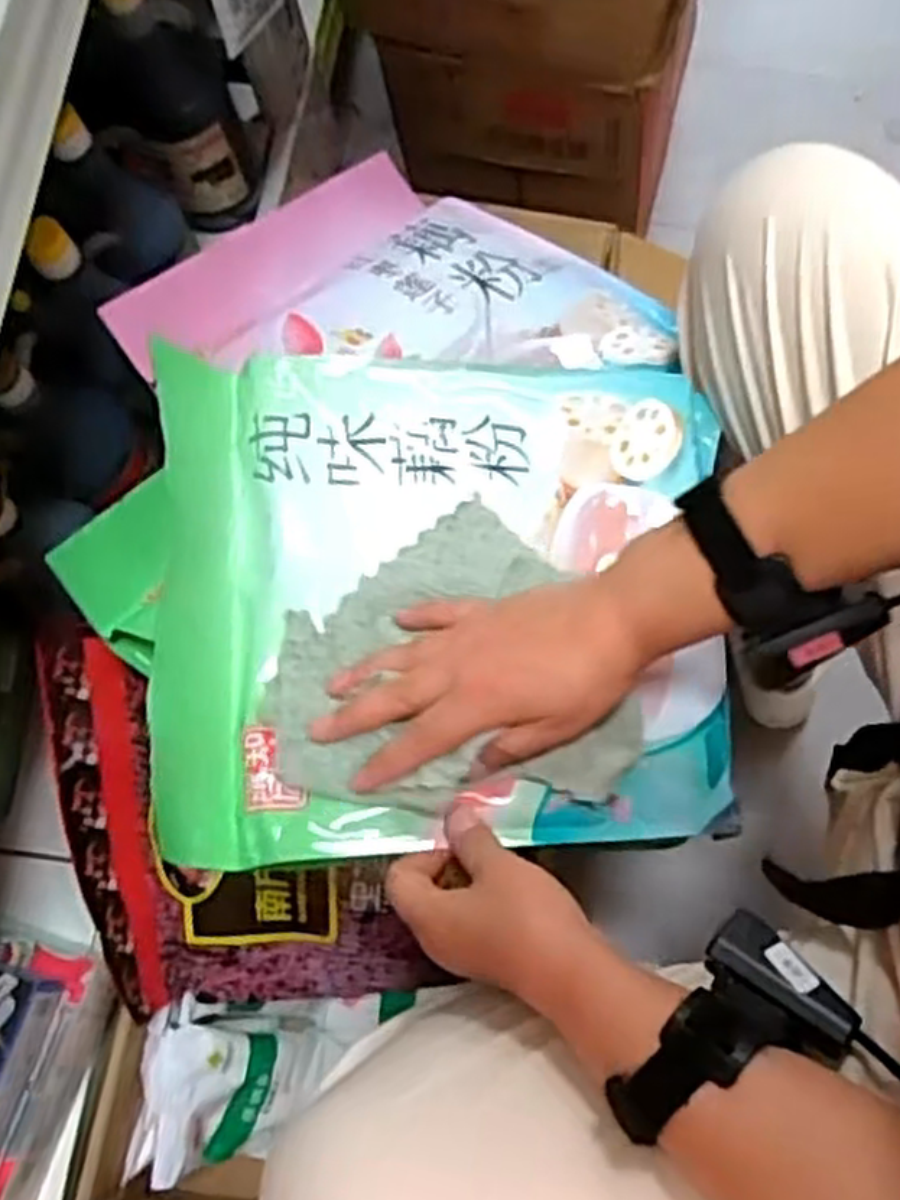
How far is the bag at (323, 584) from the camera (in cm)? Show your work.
Opposite edges: (149, 661), (727, 661)
Actual size ≈ 31.3 cm
Size in pixels = 727 − 149 = 578 px
Focal length ≈ 1050 px
Depth = focal length × actual size / size in pixels = 1050 × 31.3 / 578 = 56.9 cm
